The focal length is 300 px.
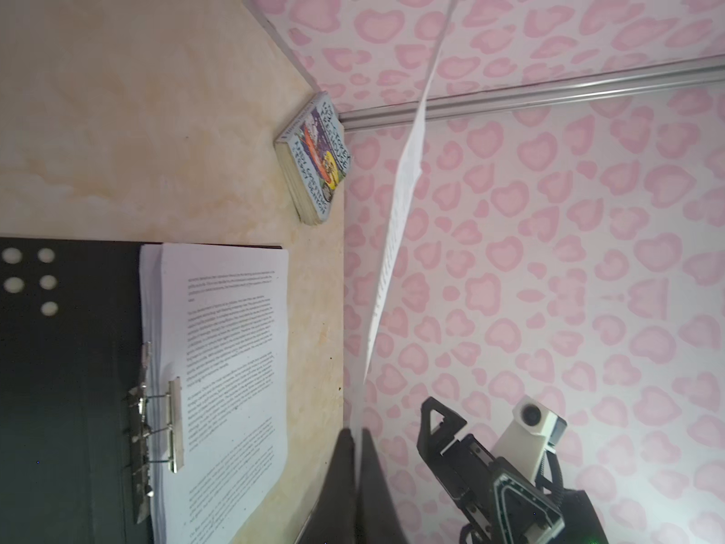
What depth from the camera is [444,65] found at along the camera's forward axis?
545mm

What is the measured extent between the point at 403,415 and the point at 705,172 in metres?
0.752

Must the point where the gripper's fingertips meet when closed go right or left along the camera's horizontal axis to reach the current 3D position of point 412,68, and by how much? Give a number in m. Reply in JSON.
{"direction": "right", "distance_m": 0.092}

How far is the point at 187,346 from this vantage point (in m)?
0.273

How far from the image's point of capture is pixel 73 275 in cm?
18.7

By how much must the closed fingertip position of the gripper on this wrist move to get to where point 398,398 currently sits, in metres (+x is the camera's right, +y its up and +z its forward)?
(0.090, -0.241, 0.659)

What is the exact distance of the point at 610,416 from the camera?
2.107 feet

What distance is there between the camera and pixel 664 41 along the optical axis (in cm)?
50.8

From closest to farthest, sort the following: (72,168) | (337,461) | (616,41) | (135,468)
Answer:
(337,461), (72,168), (135,468), (616,41)

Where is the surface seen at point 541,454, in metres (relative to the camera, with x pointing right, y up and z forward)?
(0.188, -0.180, 0.327)

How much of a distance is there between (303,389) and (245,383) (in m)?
0.170

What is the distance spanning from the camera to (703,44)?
522 mm

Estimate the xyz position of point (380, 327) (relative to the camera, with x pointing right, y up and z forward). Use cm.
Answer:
(4.2, -13.0, 75.3)

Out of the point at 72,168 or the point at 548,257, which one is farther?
the point at 548,257

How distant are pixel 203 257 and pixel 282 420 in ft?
0.877

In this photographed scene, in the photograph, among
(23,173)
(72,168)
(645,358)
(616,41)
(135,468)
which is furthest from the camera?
(645,358)

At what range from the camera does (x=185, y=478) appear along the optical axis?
27.5 centimetres

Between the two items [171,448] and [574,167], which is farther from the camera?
[574,167]

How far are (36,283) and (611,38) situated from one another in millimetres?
755

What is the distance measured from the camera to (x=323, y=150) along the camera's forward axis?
0.509 metres

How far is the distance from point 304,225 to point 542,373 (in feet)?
1.917

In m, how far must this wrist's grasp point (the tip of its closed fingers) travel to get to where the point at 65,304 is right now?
0.205

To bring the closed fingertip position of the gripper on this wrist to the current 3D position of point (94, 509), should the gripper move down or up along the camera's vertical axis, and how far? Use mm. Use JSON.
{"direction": "down", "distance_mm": 100}

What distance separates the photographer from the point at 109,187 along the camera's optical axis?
0.210m

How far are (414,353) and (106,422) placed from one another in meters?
0.616

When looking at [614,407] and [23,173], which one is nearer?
[23,173]

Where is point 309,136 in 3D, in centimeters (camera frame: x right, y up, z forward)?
(-8.2, 19.5, 46.7)
